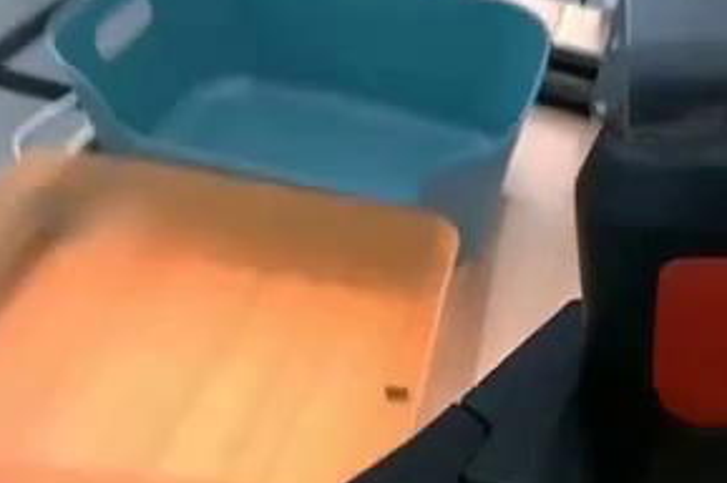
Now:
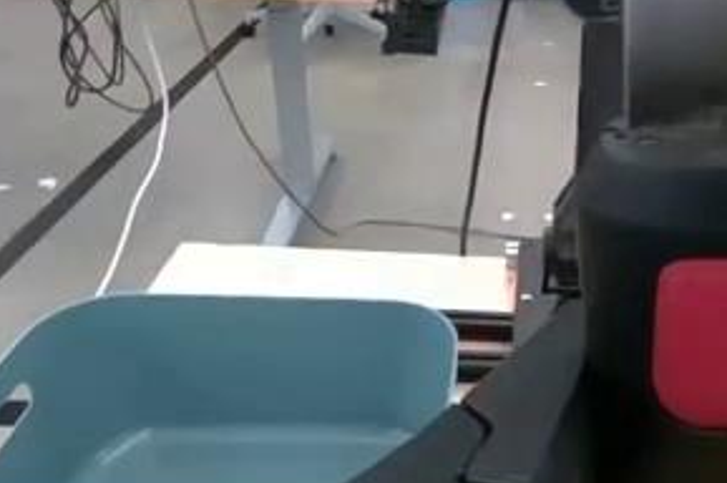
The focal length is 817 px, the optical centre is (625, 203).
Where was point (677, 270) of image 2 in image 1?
moved
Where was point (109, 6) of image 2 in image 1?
out of view
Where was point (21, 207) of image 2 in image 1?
out of view
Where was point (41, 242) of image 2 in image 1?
out of view
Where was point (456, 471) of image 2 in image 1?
on the gripper
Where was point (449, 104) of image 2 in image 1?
out of view
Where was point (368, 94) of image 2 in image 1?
out of view
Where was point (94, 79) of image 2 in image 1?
out of view
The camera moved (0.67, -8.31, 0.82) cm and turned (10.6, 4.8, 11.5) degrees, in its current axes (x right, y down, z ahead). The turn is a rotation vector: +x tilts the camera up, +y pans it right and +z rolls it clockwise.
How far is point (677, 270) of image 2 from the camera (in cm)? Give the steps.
In image 1: it moved, so can't triangulate
Depth ~ 7.7 cm
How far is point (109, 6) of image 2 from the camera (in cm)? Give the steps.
In image 1: out of view, so can't triangulate
Depth ~ 185.5 cm
